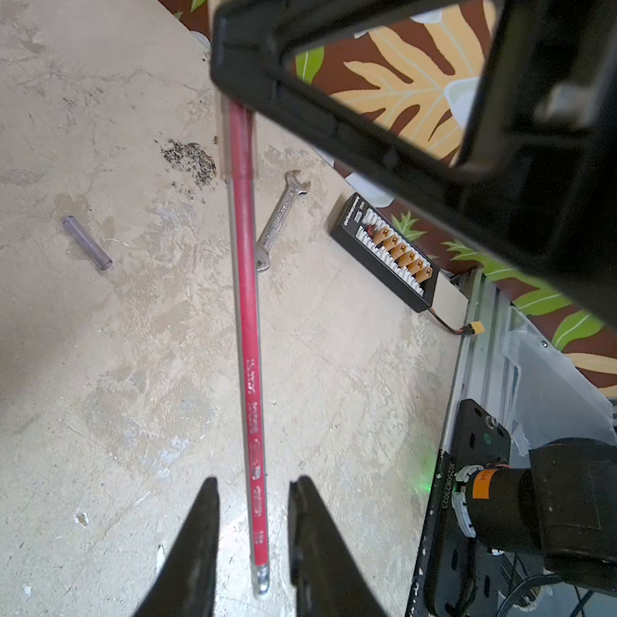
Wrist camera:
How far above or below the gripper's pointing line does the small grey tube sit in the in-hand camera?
up: 12mm
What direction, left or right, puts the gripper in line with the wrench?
right
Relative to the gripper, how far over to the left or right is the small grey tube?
left: 143mm
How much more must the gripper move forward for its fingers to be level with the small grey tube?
207mm
